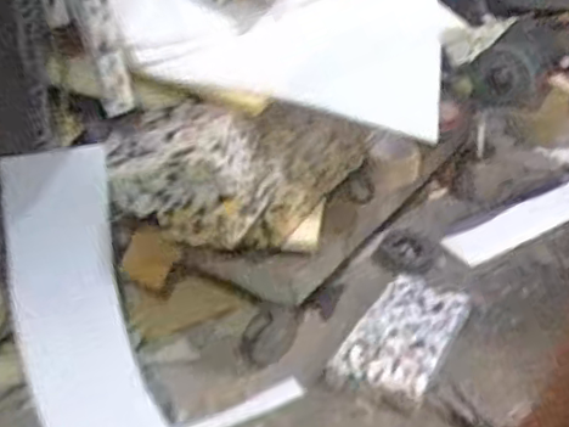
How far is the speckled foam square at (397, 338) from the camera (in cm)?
125.2
